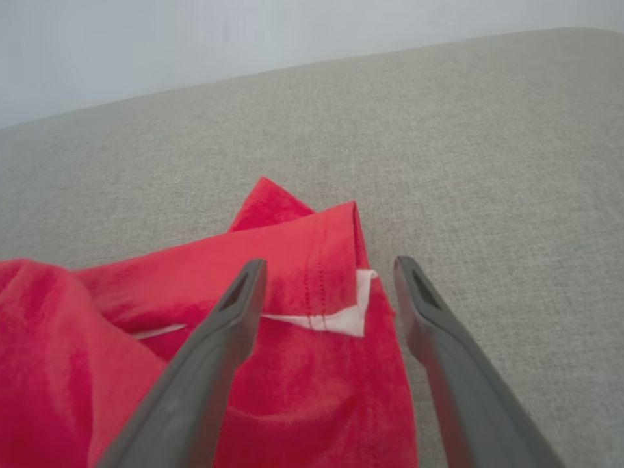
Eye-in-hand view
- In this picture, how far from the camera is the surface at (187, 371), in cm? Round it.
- 7 cm
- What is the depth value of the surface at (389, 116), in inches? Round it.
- 9 in
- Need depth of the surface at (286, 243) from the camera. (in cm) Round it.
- 15 cm
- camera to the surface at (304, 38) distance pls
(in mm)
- 466 mm
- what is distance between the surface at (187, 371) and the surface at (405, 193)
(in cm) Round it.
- 15 cm
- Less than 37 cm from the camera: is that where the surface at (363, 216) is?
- Yes
